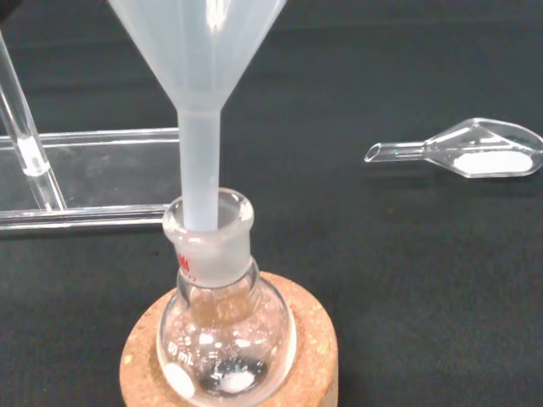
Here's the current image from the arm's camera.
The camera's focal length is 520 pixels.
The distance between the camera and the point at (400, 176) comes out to 32.0 centimeters.
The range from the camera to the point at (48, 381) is 21.7 centimeters.
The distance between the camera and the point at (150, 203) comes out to 30.4 centimeters.
